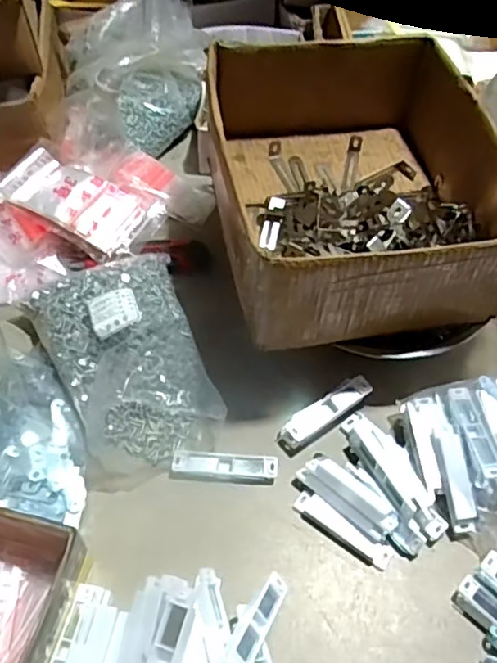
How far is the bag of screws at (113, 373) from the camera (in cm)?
59.5
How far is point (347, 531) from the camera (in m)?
0.535
